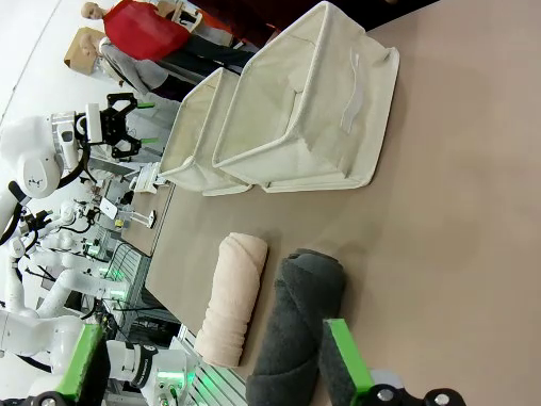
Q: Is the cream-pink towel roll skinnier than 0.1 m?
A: yes
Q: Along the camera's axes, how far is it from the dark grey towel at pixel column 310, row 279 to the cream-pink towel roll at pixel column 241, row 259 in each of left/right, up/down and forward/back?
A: 0.068 m to the left; 0.009 m up; 0.182 m forward
